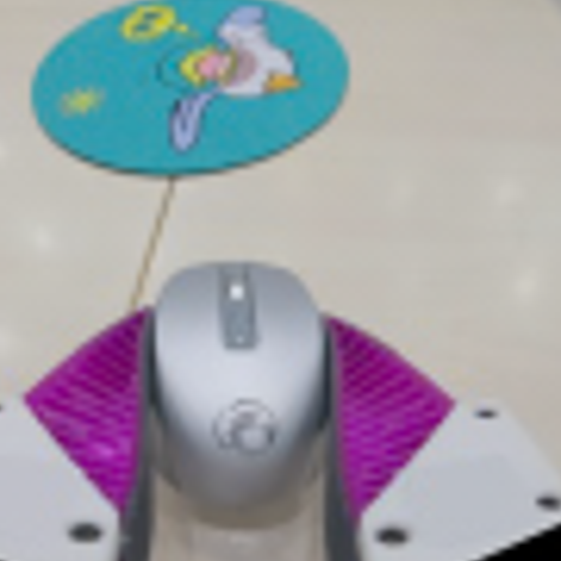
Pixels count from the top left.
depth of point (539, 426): 20.8 cm
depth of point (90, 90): 32.7 cm
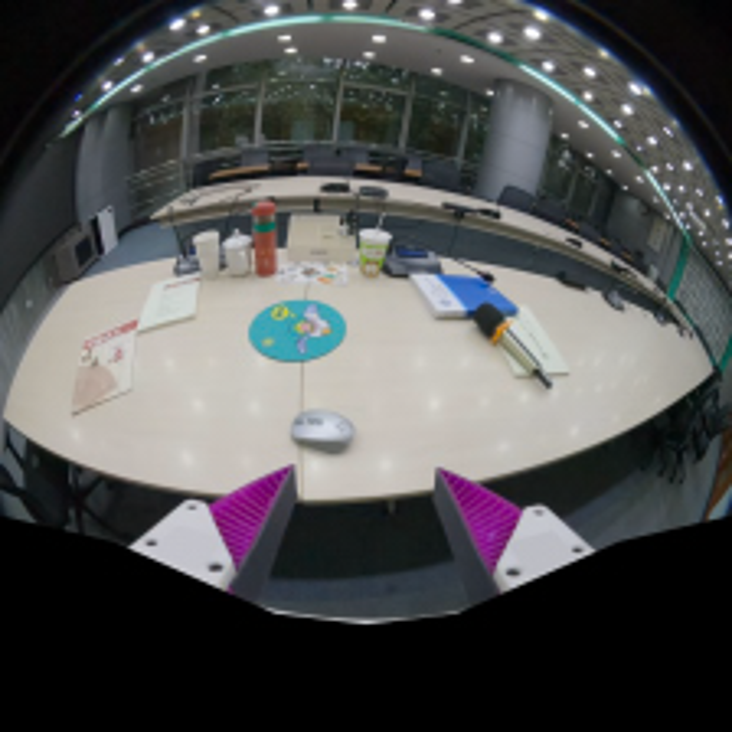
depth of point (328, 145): 392.0 cm
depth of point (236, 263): 73.0 cm
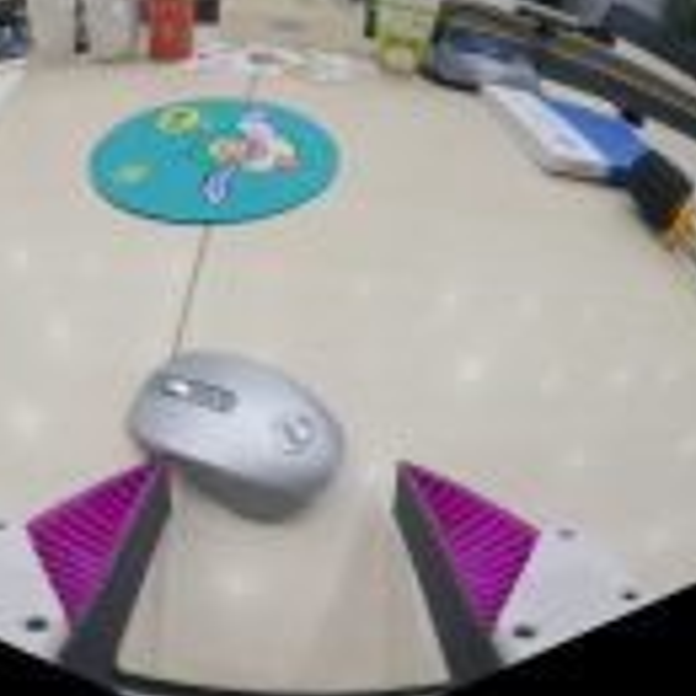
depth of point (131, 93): 43.1 cm
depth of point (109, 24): 44.2 cm
